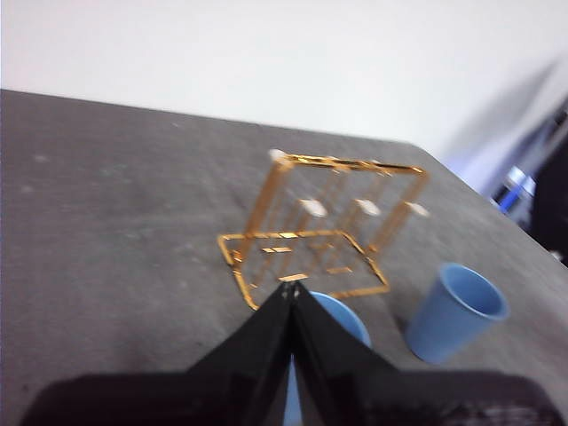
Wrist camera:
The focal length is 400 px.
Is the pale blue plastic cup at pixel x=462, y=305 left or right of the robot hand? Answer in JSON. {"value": "right"}
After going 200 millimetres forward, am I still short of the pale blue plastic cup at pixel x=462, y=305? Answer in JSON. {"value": true}
